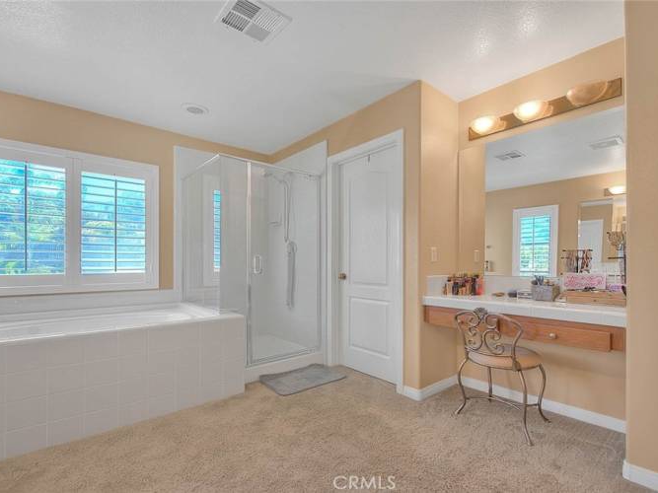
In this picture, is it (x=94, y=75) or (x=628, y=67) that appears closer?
(x=628, y=67)

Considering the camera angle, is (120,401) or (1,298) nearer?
(120,401)

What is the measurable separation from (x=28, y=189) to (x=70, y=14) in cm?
167

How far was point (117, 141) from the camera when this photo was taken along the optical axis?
11.1 ft

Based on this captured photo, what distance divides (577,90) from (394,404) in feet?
8.56

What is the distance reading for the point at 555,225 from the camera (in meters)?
2.48

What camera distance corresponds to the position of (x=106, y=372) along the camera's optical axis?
2233 millimetres

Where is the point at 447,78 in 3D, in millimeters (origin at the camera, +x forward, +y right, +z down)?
(2607, 945, -1332)

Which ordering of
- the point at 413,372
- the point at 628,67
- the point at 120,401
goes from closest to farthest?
the point at 628,67 → the point at 120,401 → the point at 413,372

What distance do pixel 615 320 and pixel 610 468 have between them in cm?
78

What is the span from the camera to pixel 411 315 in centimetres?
271

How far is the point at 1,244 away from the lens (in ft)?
9.21

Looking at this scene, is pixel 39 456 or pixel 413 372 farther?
pixel 413 372

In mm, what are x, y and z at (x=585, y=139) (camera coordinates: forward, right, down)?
(2306, 1827, -760)

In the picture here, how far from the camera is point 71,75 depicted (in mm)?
2613

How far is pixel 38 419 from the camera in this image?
2.01 metres

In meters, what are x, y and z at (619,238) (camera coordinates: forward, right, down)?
(2.14, 1.92, -0.05)

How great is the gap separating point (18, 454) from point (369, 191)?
303cm

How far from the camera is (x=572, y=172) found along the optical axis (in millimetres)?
2403

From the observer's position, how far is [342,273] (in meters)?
3.48

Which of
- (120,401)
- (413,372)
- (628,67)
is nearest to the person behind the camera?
(628,67)

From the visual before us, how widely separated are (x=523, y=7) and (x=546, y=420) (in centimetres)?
261

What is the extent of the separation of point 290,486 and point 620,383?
212 centimetres
